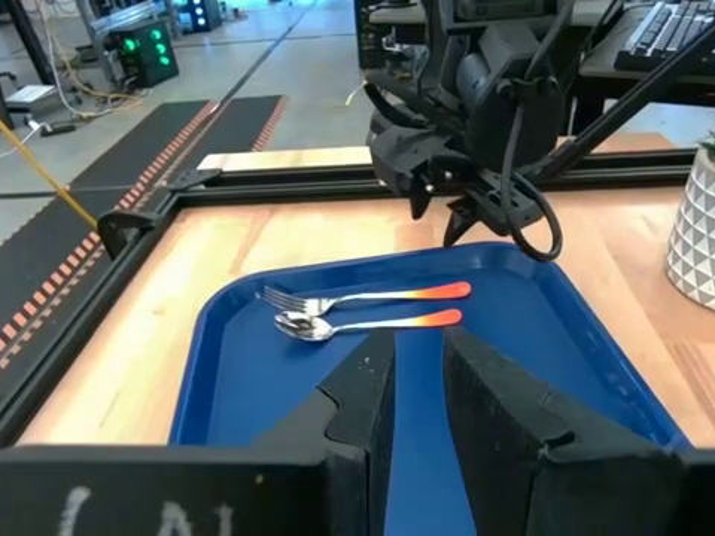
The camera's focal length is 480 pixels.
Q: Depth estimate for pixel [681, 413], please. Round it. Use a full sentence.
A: Pixel [681, 413] is at a depth of 0.35 meters.
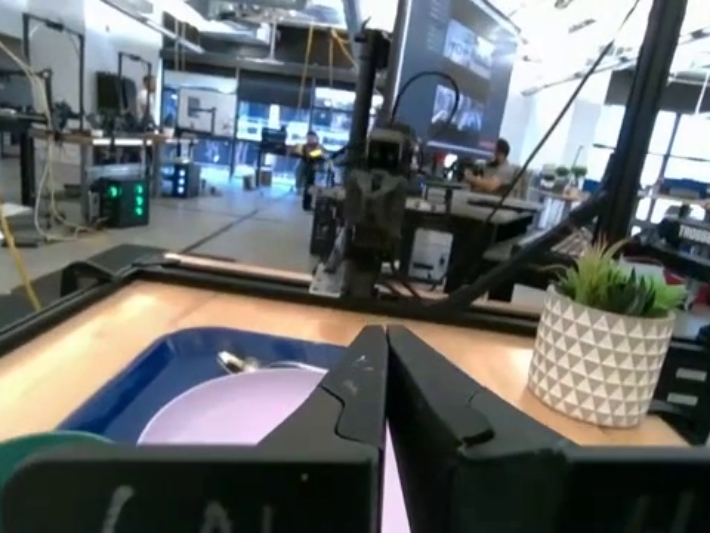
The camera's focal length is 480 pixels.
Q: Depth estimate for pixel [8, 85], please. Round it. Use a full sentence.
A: Pixel [8, 85] is at a depth of 3.58 meters.
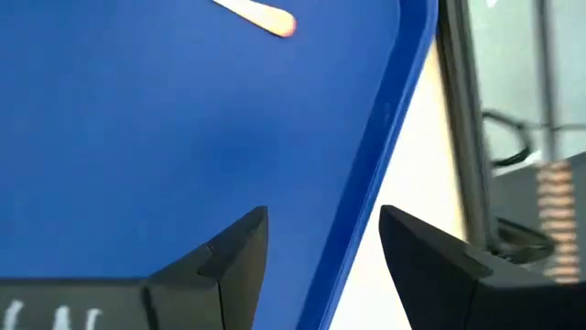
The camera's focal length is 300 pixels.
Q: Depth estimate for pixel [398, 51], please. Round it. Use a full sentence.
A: Pixel [398, 51] is at a depth of 0.22 meters.
